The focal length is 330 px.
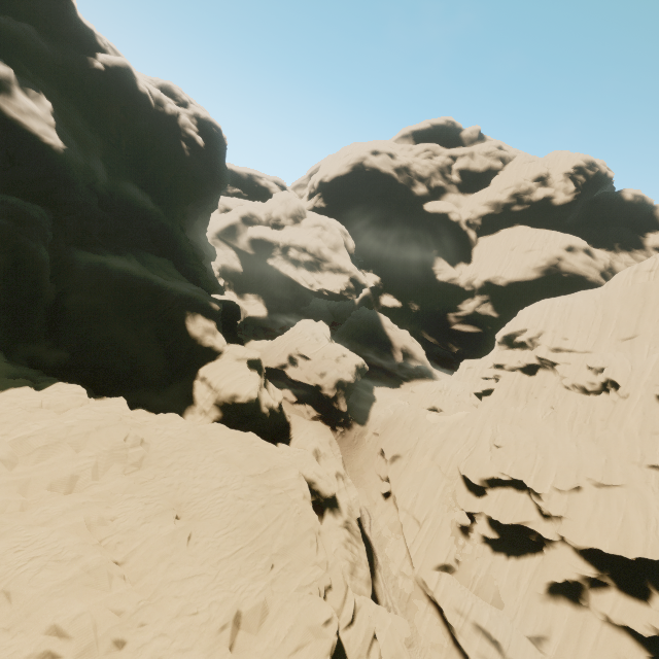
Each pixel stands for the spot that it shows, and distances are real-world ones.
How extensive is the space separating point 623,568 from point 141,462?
33425 millimetres

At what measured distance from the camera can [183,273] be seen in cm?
4312

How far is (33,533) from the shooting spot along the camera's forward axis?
41.8 ft

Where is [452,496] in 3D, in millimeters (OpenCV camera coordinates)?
(12930, 17583, 34625)

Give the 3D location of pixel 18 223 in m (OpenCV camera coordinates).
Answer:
(-22.85, -7.74, 24.17)

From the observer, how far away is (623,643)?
22094 mm

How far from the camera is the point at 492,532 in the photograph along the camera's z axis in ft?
99.5

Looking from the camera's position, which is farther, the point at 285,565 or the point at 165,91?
the point at 165,91

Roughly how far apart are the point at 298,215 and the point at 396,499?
64.9 meters

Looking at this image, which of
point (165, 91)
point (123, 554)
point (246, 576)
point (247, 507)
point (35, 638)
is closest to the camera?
point (35, 638)

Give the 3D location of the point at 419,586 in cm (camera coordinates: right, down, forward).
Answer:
(834, 2377, 3048)

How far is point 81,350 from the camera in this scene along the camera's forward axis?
2630cm

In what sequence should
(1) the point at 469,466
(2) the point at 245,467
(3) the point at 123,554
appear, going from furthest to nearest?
(1) the point at 469,466 → (2) the point at 245,467 → (3) the point at 123,554

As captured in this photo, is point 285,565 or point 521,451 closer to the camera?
point 285,565

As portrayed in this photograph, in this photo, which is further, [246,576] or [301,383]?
[301,383]

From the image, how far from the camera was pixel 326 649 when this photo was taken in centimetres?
1495

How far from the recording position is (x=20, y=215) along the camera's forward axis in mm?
24438

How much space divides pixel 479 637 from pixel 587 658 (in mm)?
6973

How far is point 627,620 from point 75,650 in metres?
31.7

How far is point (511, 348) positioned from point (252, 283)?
5222 centimetres

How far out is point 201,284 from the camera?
1781 inches

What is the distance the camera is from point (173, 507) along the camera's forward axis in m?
17.4

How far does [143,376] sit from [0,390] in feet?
38.0
